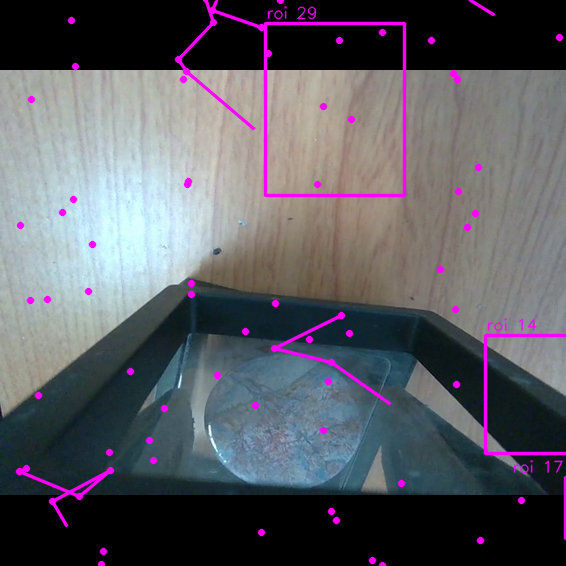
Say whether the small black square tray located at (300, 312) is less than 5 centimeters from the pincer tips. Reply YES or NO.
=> YES
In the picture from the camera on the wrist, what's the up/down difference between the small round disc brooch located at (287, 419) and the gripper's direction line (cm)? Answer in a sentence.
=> In the tool frame, the up-or-down offset from the tool line to the small round disc brooch located at (287, 419) is 0.3 centimeters down.
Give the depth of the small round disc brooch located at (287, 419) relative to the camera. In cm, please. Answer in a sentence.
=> The camera is separated from the small round disc brooch located at (287, 419) by 9.6 centimeters.
